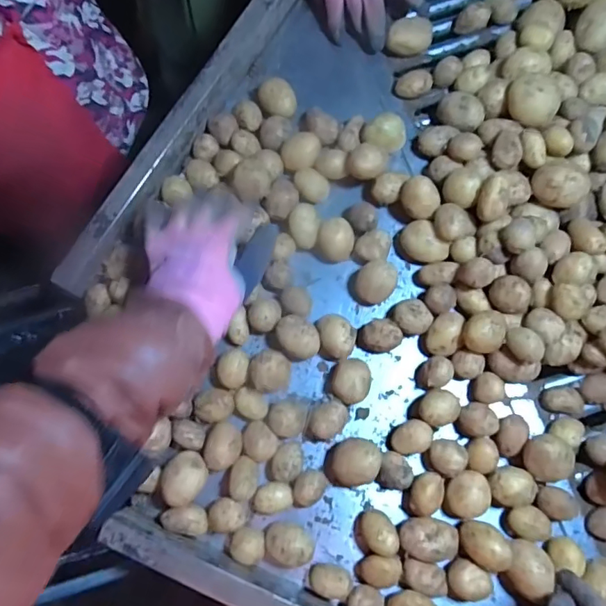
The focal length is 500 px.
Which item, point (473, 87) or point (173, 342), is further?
point (473, 87)

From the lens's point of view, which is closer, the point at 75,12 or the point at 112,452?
the point at 112,452

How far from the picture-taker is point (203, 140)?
597 mm

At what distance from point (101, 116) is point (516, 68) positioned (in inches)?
20.75

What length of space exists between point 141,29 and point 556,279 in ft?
4.45

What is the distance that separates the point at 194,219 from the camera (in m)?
0.48

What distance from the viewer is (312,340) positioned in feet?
1.72

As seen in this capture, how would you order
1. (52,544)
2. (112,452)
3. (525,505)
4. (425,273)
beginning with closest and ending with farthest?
(52,544) → (112,452) → (525,505) → (425,273)

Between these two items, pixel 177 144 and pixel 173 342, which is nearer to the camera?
pixel 173 342

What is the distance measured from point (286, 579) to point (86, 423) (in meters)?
0.27

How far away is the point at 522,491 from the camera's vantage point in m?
0.47

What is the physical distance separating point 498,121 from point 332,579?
0.51 meters

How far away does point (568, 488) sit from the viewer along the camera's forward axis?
497 mm

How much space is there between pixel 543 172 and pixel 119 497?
0.51 metres

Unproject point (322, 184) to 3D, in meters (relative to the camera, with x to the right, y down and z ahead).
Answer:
(0.023, -0.139, 0.582)

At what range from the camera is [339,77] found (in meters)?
0.65

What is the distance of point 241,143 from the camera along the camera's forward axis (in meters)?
0.59

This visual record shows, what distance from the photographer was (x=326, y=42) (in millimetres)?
658

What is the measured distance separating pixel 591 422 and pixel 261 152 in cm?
47.3

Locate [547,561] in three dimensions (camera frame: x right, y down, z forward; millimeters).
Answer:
(224, 237, 456)

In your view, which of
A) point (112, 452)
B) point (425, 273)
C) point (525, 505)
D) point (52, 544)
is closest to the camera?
point (52, 544)

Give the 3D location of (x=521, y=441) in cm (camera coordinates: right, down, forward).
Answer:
(21.5, 13.7, 49.0)

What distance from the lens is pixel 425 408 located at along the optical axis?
50.2 centimetres
